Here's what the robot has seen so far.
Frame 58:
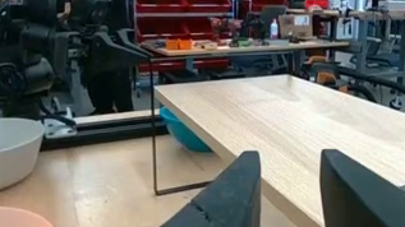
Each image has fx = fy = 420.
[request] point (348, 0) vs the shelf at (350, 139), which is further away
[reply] point (348, 0)
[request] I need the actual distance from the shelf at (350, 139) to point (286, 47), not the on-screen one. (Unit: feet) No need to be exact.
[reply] 10
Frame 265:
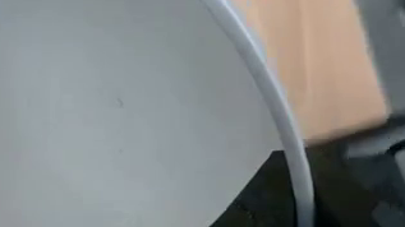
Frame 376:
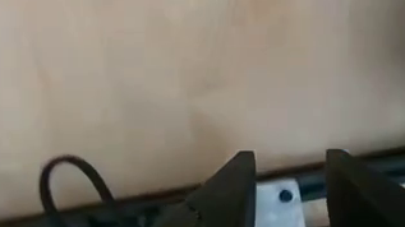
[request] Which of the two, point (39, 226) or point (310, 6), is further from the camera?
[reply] point (39, 226)
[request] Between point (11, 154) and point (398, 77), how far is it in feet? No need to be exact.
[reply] 1
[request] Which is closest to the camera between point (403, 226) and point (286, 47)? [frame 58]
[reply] point (403, 226)
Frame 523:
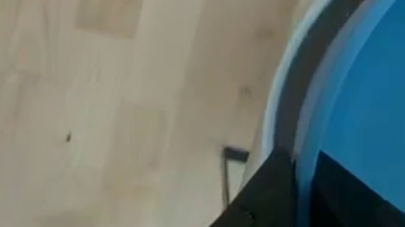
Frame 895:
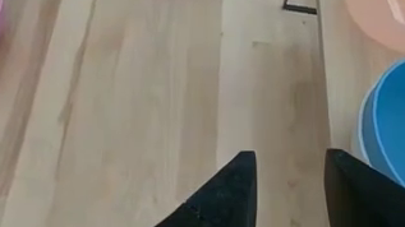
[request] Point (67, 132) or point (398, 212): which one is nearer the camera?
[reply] point (398, 212)
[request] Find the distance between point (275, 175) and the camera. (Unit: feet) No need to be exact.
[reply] 2
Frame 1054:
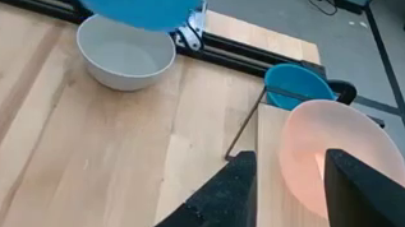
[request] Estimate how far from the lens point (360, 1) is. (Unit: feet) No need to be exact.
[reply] 10
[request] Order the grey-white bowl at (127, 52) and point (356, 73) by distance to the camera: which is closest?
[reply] grey-white bowl at (127, 52)
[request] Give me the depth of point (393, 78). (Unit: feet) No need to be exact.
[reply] 9
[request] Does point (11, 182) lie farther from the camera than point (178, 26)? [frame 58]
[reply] No.
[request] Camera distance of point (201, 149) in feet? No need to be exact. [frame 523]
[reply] 1
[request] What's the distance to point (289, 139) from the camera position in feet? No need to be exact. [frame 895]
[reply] 2
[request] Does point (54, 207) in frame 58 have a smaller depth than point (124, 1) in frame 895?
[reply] Yes.
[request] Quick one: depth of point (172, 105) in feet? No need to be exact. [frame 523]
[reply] 1
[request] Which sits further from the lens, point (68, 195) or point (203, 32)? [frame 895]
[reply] point (203, 32)
